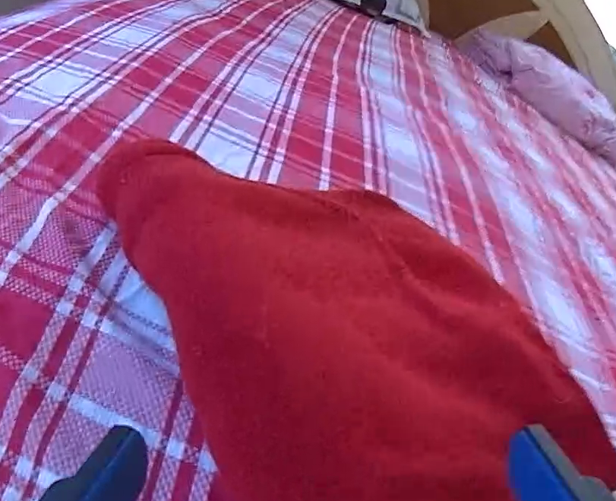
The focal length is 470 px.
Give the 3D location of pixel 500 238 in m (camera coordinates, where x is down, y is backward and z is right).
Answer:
(-0.014, -0.391, 0.172)

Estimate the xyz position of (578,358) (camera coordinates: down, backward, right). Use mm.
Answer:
(78, -304, 206)

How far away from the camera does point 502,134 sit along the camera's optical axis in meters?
0.719

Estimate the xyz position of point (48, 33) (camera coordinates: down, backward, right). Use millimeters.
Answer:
(-212, -359, -246)

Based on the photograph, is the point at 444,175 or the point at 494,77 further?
the point at 494,77

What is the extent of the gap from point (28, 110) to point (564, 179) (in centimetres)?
75.3

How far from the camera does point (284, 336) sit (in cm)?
15.4

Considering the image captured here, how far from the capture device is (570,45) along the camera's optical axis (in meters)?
1.373

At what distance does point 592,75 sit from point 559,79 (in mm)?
455

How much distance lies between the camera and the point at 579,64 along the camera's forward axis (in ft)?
4.595

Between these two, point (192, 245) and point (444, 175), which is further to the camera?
point (444, 175)

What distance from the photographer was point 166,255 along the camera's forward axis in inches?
7.00

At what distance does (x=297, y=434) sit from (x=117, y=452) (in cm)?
6.3

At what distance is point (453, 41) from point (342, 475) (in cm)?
163.1

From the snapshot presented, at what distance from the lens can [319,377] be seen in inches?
5.77

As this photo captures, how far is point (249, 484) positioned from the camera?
0.132 metres

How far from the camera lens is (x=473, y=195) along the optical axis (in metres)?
0.436

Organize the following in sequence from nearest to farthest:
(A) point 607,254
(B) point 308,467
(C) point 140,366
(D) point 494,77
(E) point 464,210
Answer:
1. (B) point 308,467
2. (C) point 140,366
3. (E) point 464,210
4. (A) point 607,254
5. (D) point 494,77

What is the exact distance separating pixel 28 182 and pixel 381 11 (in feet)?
3.763

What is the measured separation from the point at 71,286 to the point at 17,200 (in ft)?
0.209

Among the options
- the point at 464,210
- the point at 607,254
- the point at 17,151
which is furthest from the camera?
the point at 607,254

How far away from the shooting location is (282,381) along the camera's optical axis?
146 millimetres

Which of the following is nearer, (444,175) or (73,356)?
(73,356)
